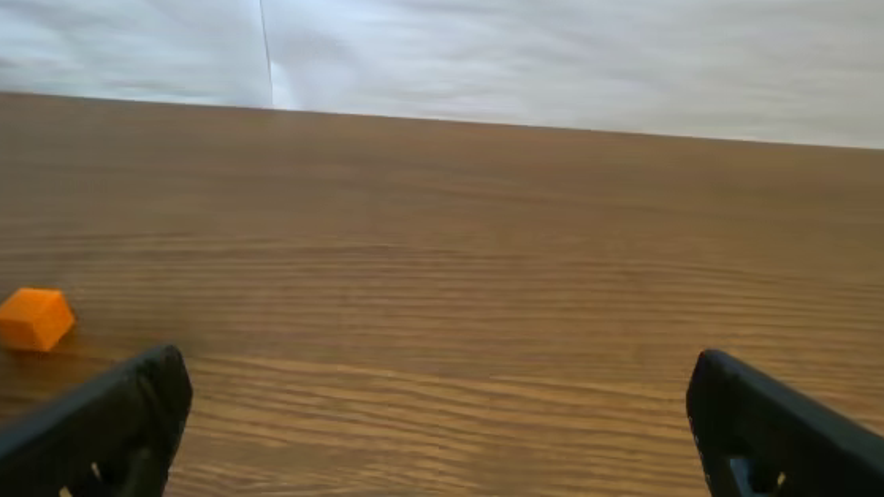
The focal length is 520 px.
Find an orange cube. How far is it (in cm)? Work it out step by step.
Position in the image: (32, 320)
Edge pixels: (10, 294), (56, 345)
Size in pixels = √((56 − 10)² + (345 − 294)²) = 69 px
Actual size ≈ 4.2 cm
Distance = focal length × actual size / size in pixels = 520 × 4.2 / 69 = 31.7 cm
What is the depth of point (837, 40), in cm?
54.8
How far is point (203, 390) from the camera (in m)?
0.293
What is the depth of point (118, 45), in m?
0.609
